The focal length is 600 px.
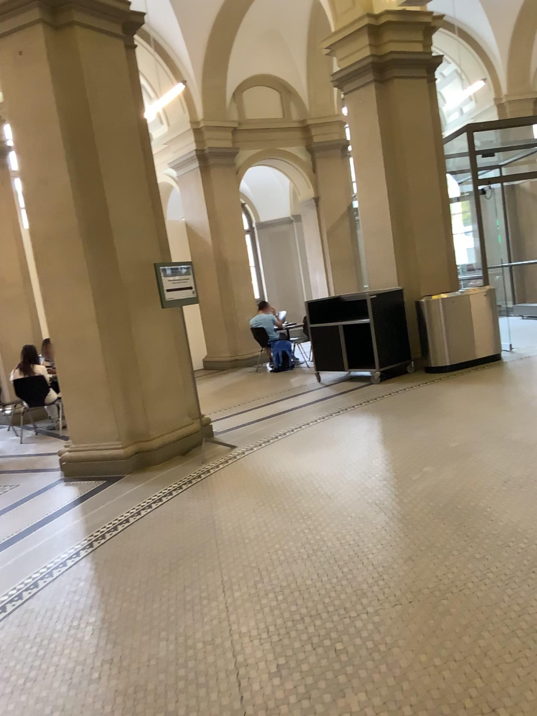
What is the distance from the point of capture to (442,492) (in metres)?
3.75

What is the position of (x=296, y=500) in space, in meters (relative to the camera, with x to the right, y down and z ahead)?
(0.18, 0.98, 4.04)

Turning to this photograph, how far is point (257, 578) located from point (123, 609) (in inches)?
26.5

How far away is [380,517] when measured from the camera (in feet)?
11.6

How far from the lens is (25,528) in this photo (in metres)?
4.23

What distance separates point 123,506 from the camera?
439 centimetres

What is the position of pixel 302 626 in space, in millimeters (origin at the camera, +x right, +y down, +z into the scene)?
(138, 1152, 2545)

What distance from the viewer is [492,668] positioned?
212 cm

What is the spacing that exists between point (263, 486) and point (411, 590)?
6.14 ft

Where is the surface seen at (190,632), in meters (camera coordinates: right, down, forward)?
(-0.35, 1.22, 2.64)

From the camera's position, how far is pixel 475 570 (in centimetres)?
276

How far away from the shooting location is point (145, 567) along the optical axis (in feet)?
11.0

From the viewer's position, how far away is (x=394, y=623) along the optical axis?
246cm

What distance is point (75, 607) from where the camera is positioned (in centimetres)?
304

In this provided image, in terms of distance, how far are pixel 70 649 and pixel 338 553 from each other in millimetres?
1373
